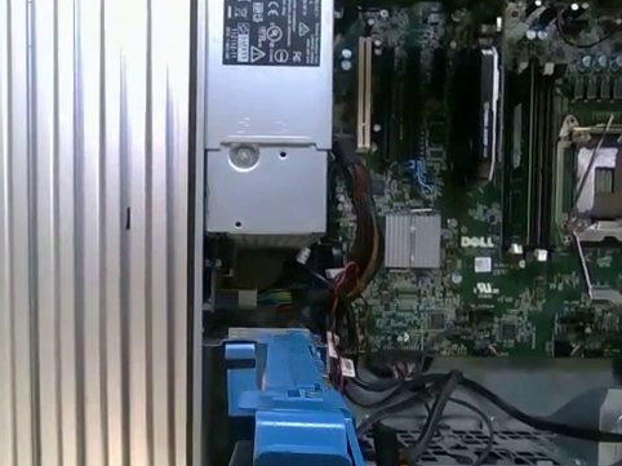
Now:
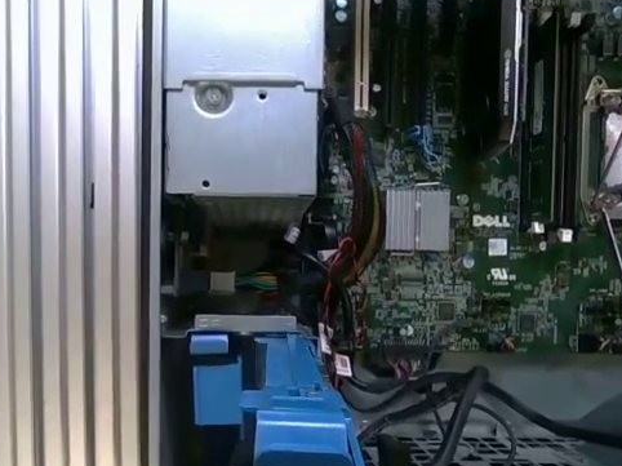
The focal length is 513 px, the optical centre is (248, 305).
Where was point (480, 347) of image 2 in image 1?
[467, 352]
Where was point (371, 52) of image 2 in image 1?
[372, 95]
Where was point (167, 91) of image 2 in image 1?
[207, 150]
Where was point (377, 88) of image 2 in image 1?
[377, 128]
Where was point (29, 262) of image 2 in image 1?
[73, 277]
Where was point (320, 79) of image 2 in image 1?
[329, 136]
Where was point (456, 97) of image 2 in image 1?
[446, 134]
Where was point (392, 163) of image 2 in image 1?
[391, 192]
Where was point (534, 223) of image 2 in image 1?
[514, 245]
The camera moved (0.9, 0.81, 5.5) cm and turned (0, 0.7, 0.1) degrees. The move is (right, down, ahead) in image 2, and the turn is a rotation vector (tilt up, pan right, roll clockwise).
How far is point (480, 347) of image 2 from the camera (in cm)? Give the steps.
In image 1: (467, 352)
Lens distortion: small
Without the rotation = (467, 352) rotated by (0, -0.7, -0.1) degrees = (460, 351)
Parallax in x = 460 − 480 = -20 px
Pixels from centre = 460 − 248 = 212 px
Depth = (focal length × move right − pixels from centre × move ahead) / parallax = (513 × 0.9 − 212 × 5.5) / (-20) = (461.7 − 1166) / (-20) = -704.3 / (-20) = 35.2 cm
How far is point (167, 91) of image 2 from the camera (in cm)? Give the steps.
In image 1: (207, 150)
Lens distortion: small
Without the rotation = (207, 150) rotated by (0, -0.7, -0.1) degrees = (200, 150)
Parallax in y = 150 − 91 = 59 px
Pixels from centre = 150 − 305 = -155 px
Depth = (focal length × move down − pixels from centre × move ahead) / parallax = (513 × 0.81 − (-155) × 5.5) / 59 = (415.53 − (-852.5)) / 59 = 1268.03 / 59 = 21.5 cm
